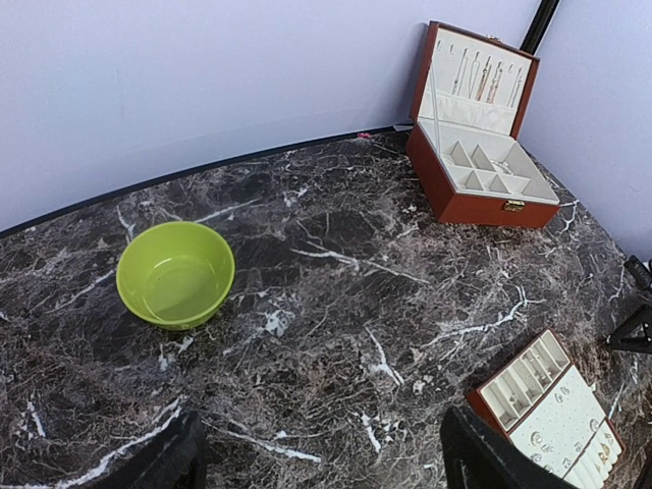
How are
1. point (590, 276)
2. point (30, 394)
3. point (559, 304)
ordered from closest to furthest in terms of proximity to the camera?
point (30, 394)
point (559, 304)
point (590, 276)

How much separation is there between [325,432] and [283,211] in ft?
0.874

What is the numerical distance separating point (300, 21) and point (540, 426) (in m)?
0.554

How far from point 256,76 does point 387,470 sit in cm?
47.5

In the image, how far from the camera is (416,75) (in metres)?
0.564

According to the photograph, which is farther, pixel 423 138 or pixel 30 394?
pixel 423 138

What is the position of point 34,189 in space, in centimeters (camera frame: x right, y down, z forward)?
(-36.9, -7.3, 34.7)

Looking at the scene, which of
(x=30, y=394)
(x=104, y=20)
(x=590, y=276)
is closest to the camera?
(x=30, y=394)

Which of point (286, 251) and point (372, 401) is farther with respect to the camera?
point (286, 251)

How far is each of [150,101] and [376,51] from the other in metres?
0.340

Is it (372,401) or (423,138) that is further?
(423,138)

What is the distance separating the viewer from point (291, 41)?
0.403m

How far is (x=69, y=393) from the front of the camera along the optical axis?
25.1 centimetres

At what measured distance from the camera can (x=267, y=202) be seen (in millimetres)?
443

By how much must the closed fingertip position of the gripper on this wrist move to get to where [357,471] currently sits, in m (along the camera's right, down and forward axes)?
(0.032, 0.145, 0.172)

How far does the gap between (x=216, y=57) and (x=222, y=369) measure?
1.152ft

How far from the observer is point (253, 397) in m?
0.292

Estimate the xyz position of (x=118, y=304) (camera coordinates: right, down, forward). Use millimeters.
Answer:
(-207, 60, 320)

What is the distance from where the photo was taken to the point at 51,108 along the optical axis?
0.294 metres

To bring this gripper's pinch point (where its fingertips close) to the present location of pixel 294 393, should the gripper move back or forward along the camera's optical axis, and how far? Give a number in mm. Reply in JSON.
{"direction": "forward", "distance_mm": 210}

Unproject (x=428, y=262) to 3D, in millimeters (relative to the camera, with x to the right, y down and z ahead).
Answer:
(140, 21, 429)

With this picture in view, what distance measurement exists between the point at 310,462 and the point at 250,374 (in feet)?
0.321

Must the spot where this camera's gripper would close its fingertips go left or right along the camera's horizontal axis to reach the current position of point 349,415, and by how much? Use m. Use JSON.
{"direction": "right", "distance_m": 0.027}

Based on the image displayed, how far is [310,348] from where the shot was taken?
0.332 meters

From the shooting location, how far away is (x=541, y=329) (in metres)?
0.393

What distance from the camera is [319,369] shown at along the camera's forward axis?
0.321 metres

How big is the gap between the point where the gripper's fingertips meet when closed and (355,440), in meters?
0.228
